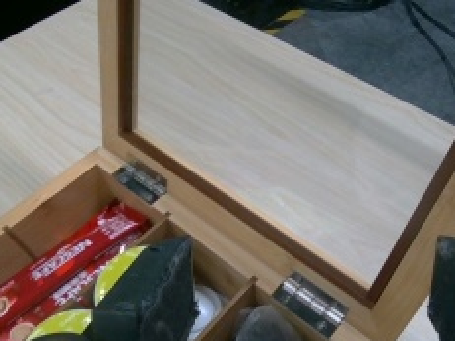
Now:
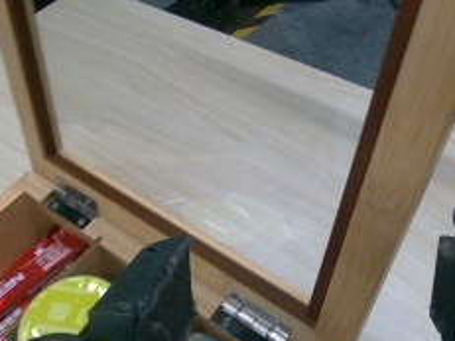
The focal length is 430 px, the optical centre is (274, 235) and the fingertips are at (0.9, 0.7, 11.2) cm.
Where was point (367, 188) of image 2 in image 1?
[451, 186]
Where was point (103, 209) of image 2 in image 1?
[173, 187]
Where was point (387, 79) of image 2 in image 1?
out of view
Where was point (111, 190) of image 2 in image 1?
[183, 170]
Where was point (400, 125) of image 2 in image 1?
out of view
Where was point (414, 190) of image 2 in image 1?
out of view
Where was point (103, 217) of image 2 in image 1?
[171, 195]
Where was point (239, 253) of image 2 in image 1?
[302, 237]
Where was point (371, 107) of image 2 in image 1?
out of view
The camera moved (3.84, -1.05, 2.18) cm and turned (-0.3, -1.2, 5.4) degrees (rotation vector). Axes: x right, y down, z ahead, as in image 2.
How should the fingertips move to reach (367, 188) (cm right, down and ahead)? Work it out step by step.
In image 1: (451, 186)
Lens distortion: small
Without the rotation = (451, 186) rotated by (0.3, 1.2, -5.4) degrees = (456, 166)
Parallax in x = 456 - 367 = 89 px
Pixels from centre = 456 - 274 = 182 px
Depth = (focal length · move right - pixels from centre · move ahead) / parallax = (430 · 3.84 - 182 · 2.18) / 89 = (1651.2 - 396.76) / 89 = 1254.44 / 89 = 14.1 cm
Right of the camera = (x - centre x) · depth / focal length = (367 - 274) · 14.1 / 430 = 3.0 cm
Down from the camera = (y - centre y) · depth / focal length = (188 - 235) · 14.1 / 430 = -1.5 cm
Offset = (right, down, depth) - fingertips = (3.0, -1.5, 14.1) - (0.9, 0.7, 11.2) = (2.1, -2.2, 2.9) cm
Between the fingers? no
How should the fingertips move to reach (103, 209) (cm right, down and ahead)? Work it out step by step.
In image 1: (173, 187)
Lens distortion: small
Without the rotation = (173, 187) rotated by (0.3, 1.2, -5.4) degrees = (178, 194)
Parallax in x = 178 - 103 = 75 px
Pixels from centre = 178 - 274 = -96 px
Depth = (focal length · move right - pixels from centre · move ahead) / parallax = (430 · 3.84 - (-96) · 2.18) / 75 = (1651.2 - (-209.28)) / 75 = 1860.48 / 75 = 24.8 cm
Right of the camera = (x - centre x) · depth / focal length = (103 - 274) · 24.8 / 430 = -9.9 cm
Down from the camera = (y - centre y) · depth / focal length = (209 - 235) · 24.8 / 430 = -1.5 cm
Offset = (right, down, depth) - fingertips = (-9.9, -1.5, 24.8) - (0.9, 0.7, 11.2) = (-10.8, -2.2, 13.6) cm
Between the fingers? no
